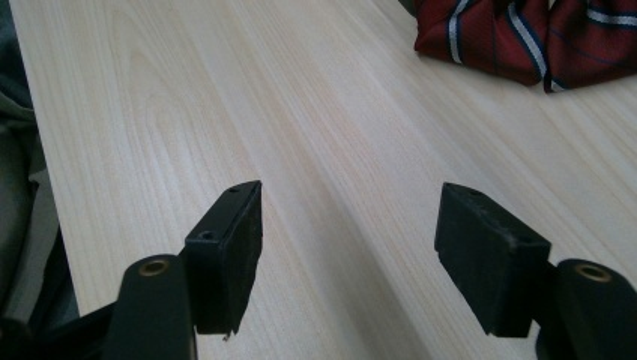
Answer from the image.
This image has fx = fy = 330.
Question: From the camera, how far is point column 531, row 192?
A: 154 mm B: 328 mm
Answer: A

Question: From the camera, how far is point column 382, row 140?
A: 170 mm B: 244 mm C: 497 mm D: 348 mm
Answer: A

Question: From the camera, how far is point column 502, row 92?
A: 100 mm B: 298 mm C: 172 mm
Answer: C

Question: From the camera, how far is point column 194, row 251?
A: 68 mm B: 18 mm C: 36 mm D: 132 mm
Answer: A

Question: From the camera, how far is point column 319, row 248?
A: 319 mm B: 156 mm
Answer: B

